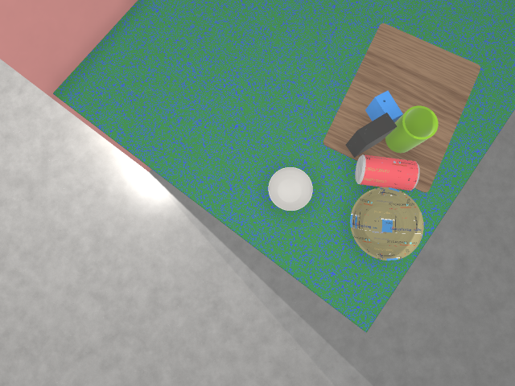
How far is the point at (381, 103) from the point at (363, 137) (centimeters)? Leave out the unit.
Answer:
10.5
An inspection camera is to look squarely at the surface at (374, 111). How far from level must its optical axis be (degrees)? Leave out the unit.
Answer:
0
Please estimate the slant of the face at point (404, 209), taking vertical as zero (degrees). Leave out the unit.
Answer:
48
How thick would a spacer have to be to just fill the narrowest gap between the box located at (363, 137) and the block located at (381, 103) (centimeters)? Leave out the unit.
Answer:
1.0
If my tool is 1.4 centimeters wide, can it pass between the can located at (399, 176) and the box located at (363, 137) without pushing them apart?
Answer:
Nope.
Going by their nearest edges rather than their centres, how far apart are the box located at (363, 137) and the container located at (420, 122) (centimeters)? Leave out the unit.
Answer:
0.9
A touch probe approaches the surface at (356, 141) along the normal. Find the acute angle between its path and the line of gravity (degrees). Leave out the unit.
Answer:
90
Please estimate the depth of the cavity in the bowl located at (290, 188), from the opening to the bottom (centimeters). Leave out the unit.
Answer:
2.4
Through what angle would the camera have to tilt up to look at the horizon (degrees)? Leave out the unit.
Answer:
80
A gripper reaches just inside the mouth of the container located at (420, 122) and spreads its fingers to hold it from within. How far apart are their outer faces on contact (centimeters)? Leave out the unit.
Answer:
6.4
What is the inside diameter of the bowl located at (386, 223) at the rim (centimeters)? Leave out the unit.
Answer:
15.0
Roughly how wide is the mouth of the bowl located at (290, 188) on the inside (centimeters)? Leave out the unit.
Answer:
9.7
